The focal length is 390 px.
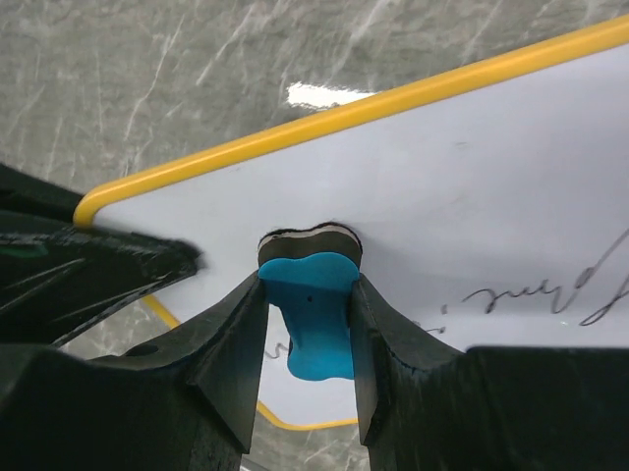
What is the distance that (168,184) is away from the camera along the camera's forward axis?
12.7cm

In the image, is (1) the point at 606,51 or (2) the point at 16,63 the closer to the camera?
(1) the point at 606,51

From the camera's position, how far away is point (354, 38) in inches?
10.77

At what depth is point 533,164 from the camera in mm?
127

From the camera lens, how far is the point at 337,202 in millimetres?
134

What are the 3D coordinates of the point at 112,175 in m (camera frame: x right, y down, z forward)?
(-0.217, -0.061, 0.395)

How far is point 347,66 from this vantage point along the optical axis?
0.917ft

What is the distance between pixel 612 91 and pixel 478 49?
6.09 inches

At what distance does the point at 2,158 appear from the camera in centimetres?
46.2

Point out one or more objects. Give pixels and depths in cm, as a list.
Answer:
- blue felt-backed eraser [313, 319]: 14.1 cm

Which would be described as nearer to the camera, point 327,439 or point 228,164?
point 228,164

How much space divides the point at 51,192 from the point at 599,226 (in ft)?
0.670

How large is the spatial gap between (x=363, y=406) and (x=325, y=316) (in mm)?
48

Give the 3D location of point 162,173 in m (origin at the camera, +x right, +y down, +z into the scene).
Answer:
(-0.052, -0.020, 0.124)

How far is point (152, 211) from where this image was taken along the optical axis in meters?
0.133

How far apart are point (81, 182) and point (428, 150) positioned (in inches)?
16.43

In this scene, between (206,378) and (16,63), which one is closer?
(206,378)

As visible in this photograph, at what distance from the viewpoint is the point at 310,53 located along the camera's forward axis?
0.288m
